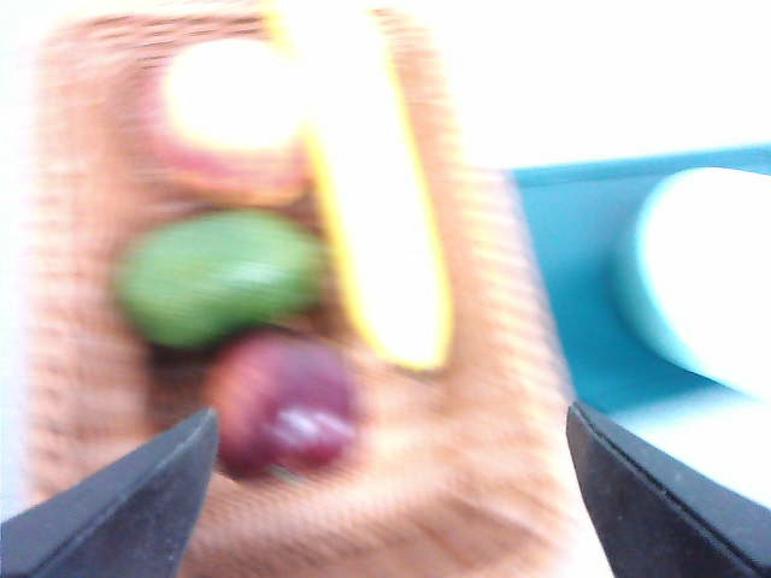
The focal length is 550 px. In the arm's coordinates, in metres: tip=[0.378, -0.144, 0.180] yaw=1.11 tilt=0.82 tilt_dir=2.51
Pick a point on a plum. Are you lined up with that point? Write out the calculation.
Plum: at (287, 403)
Spot straight below the gripper: (342, 488)
Gap right in the image ≈ -0.027 m
Gap up in the image ≈ 0.023 m
Image right, in the arm's axes = (cos(yaw), sin(yaw)) = (cos(1.11), sin(1.11)) = (0.445, 0.896)
Image up, in the arm's axes = (-sin(yaw), cos(yaw)) = (-0.896, 0.445)
Move = gap right · image right + gap up · image up = -0.027 · (0.445, 0.896) + 0.023 · (-0.896, 0.445) = (-0.033, -0.014) m
New position = tip + move = (0.378, -0.144) + (-0.033, -0.014) = (0.345, -0.158) m
Length of the move = √((-0.033)² + (-0.014)²) = 0.036 m
Lined up (within 0.02 m)? 0.036 ≥ 0.02, so no
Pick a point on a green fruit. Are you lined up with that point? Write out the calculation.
Green fruit: at (218, 277)
Spot straight below the gripper: (342, 488)
Gap right in the image ≈ -0.058 m
Gap up in the image ≈ 0.072 m
Image right, in the arm's axes = (cos(yaw), sin(yaw)) = (cos(1.11), sin(1.11)) = (0.445, 0.896)
Image up, in the arm's axes = (-sin(yaw), cos(yaw)) = (-0.896, 0.445)
Move = gap right · image right + gap up · image up = -0.058 · (0.445, 0.896) + 0.072 · (-0.896, 0.445) = (-0.090, -0.020) m
New position = tip + move = (0.378, -0.144) + (-0.090, -0.020) = (0.288, -0.164) m
Length of the move = √((-0.090)² + (-0.020)²) = 0.092 m
Lined up (within 0.02 m)? 0.092 ≥ 0.02, so no
